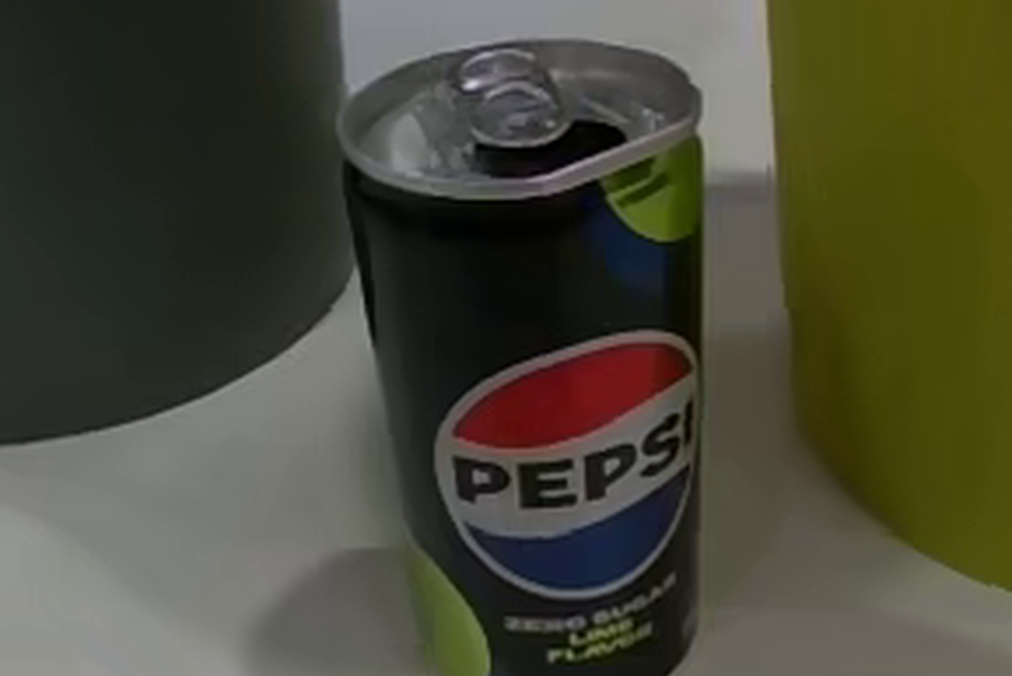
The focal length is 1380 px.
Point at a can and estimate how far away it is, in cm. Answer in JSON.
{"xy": [530, 271], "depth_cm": 18.6}
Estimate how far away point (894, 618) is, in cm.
25.7
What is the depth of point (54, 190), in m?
0.29
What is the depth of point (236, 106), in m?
0.31
